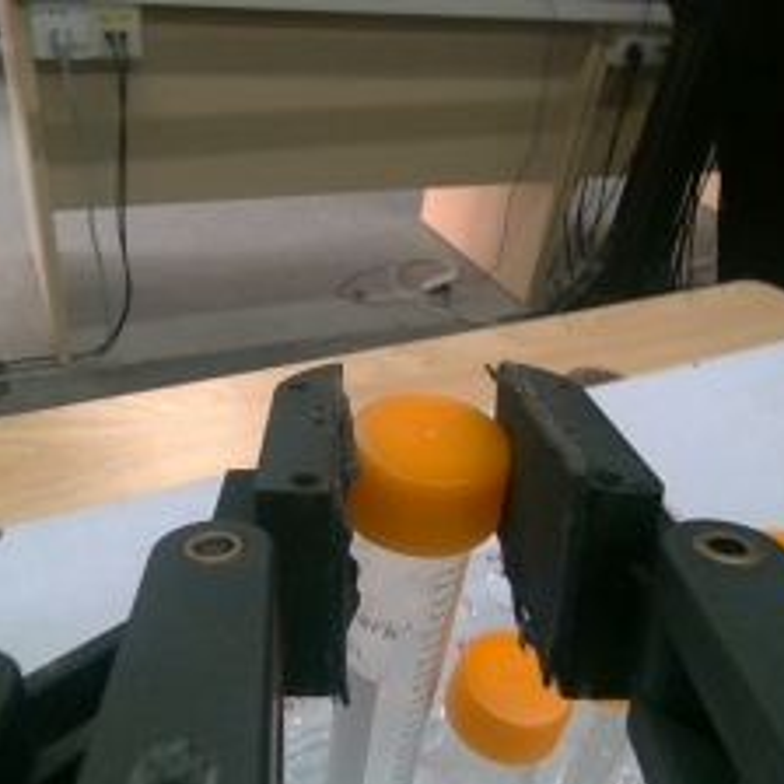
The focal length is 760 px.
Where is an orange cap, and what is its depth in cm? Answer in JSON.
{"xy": [428, 488], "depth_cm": 9.4}
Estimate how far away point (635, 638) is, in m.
0.079
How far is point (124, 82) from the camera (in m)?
1.272
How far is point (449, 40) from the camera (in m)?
1.448
